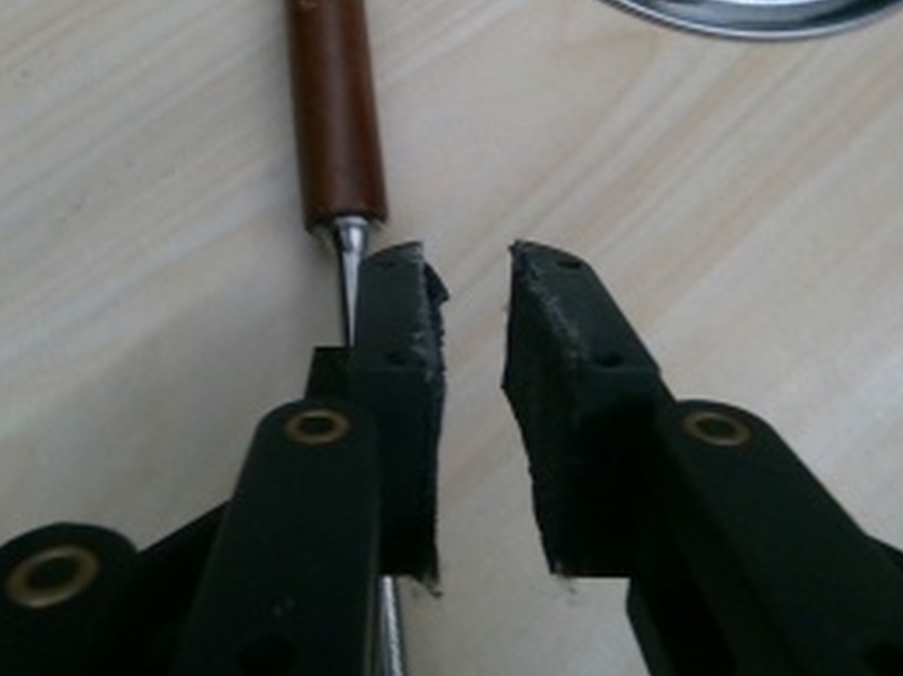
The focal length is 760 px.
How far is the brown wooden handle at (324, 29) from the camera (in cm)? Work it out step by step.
Real span ≈ 1.7 cm
Edges: (288, 34), (365, 25)
Apparent span = √((365 − 288)² + (34 − 25)²) = 78 px
Depth = focal length × real span / apparent span = 760 × 1.7 / 78 = 16.6 cm
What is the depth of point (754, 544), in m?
0.06
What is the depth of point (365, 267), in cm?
9.7
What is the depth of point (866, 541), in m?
0.06
